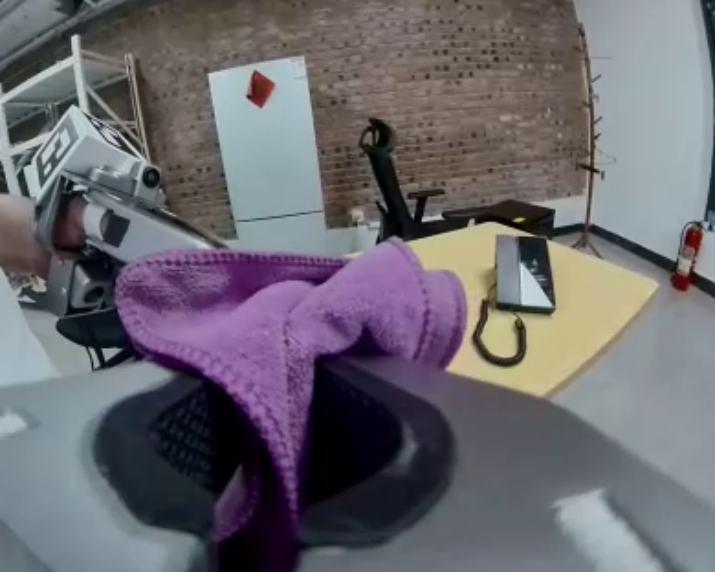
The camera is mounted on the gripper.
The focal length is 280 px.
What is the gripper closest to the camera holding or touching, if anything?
A purple cloth
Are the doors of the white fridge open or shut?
Shut
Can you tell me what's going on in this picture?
A purple cloth hangs in front of the camera in a room with a brick wall, a pale yellow table, a white fridge and an office chair, while a hand holds a gripper-like device on the left.
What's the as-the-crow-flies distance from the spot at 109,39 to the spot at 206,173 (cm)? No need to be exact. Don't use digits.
One hundred forty-three centimetres.
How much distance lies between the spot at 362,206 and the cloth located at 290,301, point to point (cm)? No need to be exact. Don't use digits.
Two hundred five centimetres.
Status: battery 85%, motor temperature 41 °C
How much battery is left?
The battery is at 85%.
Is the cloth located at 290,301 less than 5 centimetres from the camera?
Nope.
